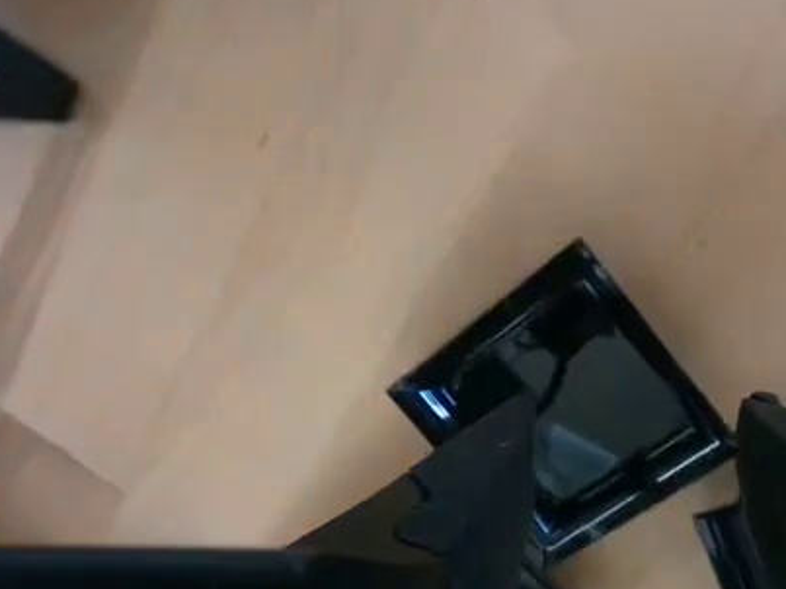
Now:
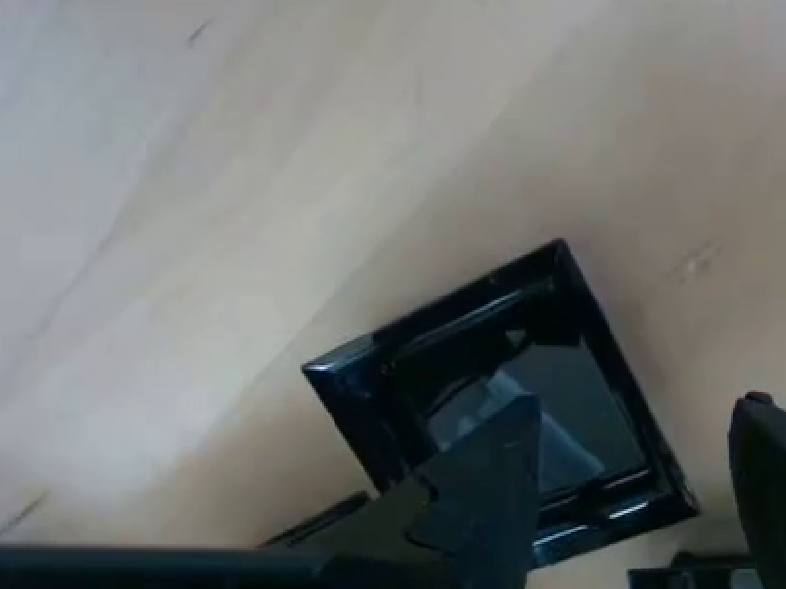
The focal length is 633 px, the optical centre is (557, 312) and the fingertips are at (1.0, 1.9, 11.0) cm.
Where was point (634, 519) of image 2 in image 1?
[685, 474]
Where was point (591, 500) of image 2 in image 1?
[639, 471]
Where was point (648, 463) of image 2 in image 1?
[691, 420]
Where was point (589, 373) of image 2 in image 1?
[629, 357]
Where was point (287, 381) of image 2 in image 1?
[377, 403]
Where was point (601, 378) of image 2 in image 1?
[640, 358]
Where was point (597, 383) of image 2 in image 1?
[638, 363]
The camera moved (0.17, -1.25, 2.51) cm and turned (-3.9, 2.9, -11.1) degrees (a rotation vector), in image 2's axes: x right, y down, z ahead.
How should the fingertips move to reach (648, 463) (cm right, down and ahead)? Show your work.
Match in image 1: (691, 420)
Lens distortion: small
Without the rotation = (691, 420) rotated by (3.9, -2.9, 11.1) degrees = (638, 396)
Disparity in y = 396 − 463 = -67 px
Pixels from centre = 396 − 312 = 84 px
Depth = (focal length × move down − pixels from centre × move ahead) ÷ disparity = (633 × (-1.25) − 84 × 2.51) ÷ (-67) = (-791.25 − 210.84) ÷ (-67) = -1002.09 ÷ (-67) = 15.0 cm
Right of the camera = (x − centre x) × depth ÷ focal length = (648 − 557) × 15.0 ÷ 633 = 2.2 cm
Down from the camera = (y − centre y) × depth ÷ focal length = (463 − 312) × 15.0 ÷ 633 = 3.6 cm
From the fingertips = (right, down, depth) − fingertips = (2.2, 3.6, 15.0) − (1.0, 1.9, 11.0) = (1.2, 1.7, 4.0) cm
Between the fingers? no
